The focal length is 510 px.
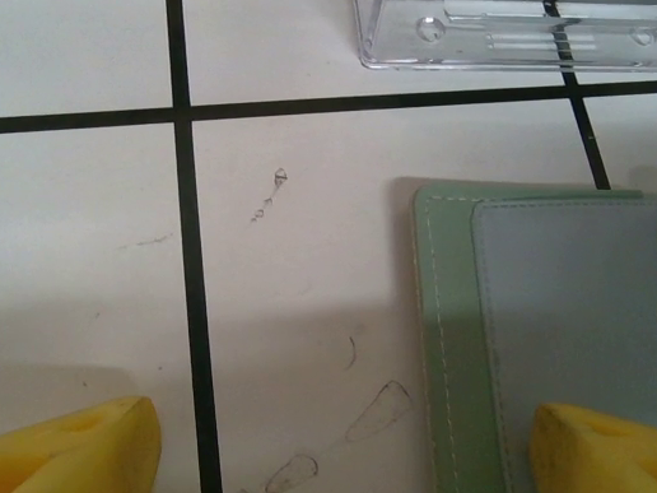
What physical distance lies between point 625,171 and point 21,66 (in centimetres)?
14.6

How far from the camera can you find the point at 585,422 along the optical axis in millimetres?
80

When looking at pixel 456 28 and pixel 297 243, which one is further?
pixel 456 28

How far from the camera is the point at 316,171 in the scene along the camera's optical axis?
115mm

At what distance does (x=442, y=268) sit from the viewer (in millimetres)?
111

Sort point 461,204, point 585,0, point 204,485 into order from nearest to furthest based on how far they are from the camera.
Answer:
point 204,485 < point 461,204 < point 585,0

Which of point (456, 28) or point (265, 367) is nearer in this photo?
point (265, 367)

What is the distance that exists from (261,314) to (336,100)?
0.054 m

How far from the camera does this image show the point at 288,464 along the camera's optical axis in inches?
3.84

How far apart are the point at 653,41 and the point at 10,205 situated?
16.8 centimetres

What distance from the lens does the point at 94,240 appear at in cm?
10.5

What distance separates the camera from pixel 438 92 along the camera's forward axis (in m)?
0.125

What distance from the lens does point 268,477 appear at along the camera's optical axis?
0.317 ft

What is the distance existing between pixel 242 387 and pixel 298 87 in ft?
0.229

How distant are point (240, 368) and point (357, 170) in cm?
5.1

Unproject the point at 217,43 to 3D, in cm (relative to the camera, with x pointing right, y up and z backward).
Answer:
(-2.7, 4.9, -12.1)

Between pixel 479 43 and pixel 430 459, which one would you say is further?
pixel 479 43

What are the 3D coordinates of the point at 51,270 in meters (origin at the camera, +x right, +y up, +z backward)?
(-0.056, -0.005, -0.102)

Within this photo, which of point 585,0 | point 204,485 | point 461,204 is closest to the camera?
point 204,485

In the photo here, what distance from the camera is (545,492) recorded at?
88 mm

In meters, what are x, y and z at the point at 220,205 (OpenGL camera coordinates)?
(-0.023, 0.009, -0.110)

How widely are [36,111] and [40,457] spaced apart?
0.246 ft

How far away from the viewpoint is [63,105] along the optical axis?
11.2 centimetres
